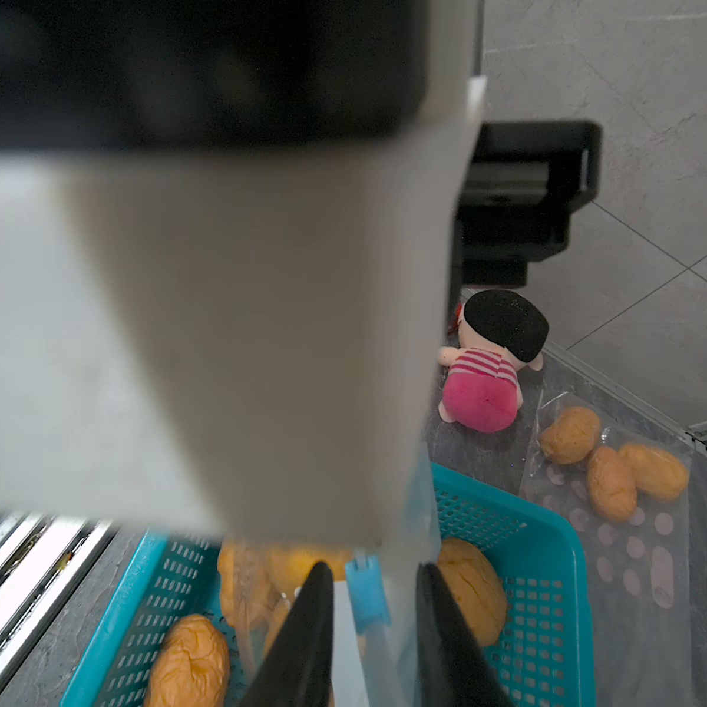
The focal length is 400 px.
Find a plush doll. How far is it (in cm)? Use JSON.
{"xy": [505, 327], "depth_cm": 50.1}
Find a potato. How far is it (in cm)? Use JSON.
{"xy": [568, 440], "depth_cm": 49.5}
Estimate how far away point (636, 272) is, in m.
0.557
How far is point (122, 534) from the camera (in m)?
0.342
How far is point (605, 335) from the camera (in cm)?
64.8
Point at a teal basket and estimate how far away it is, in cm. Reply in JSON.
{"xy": [540, 658], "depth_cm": 34.4}
